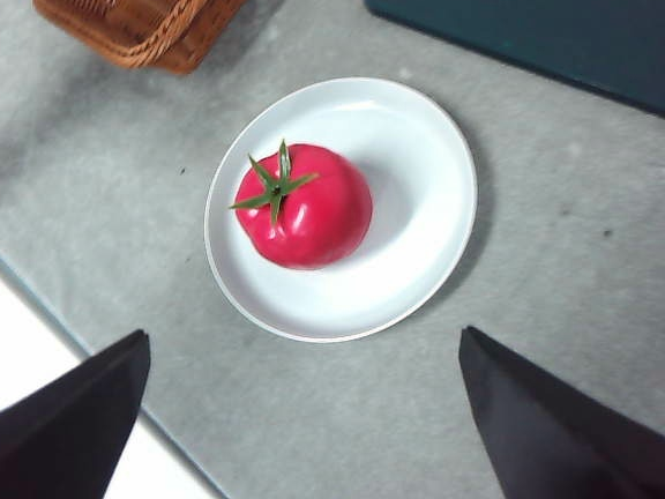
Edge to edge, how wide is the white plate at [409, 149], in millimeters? 185
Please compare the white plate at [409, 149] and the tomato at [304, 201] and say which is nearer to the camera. tomato
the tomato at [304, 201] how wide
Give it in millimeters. 81
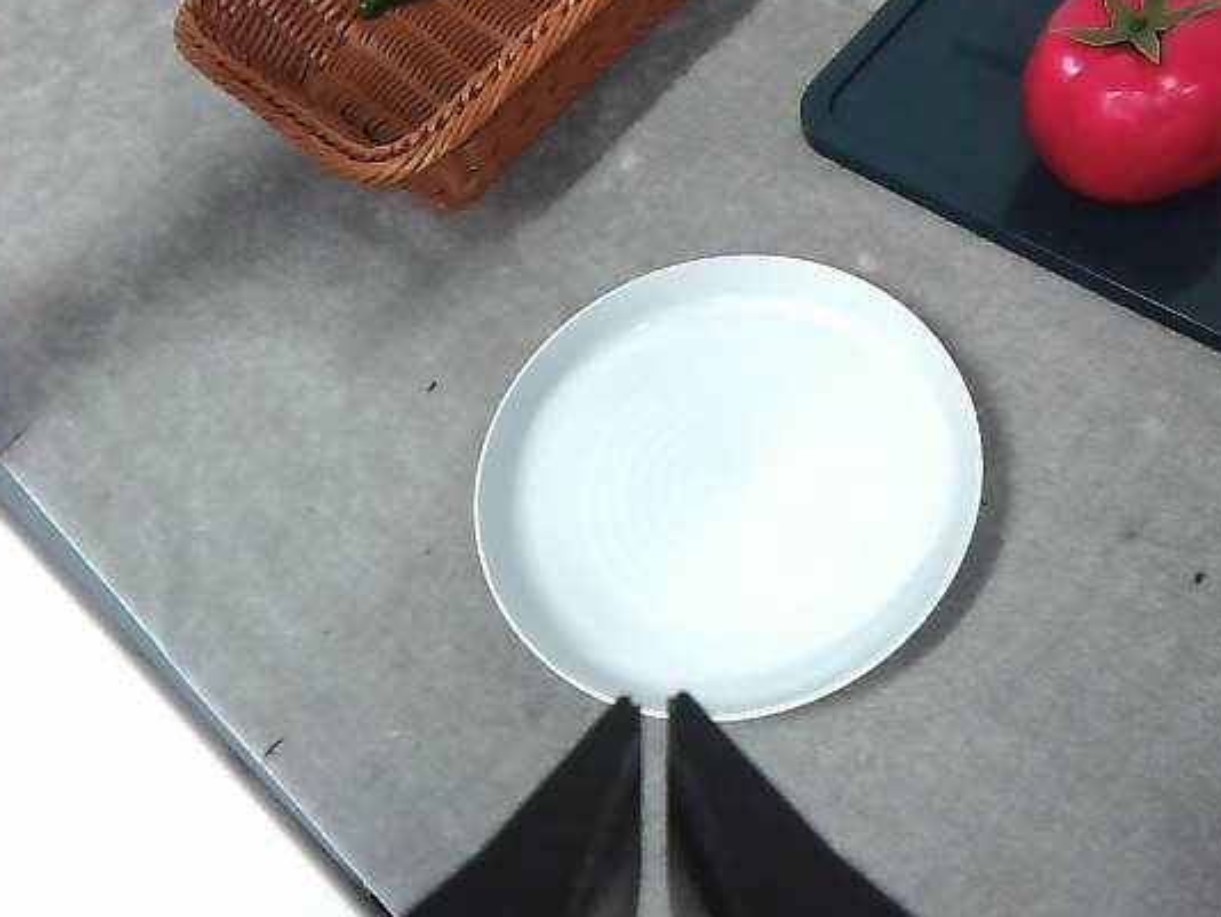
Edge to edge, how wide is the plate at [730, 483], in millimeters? 184
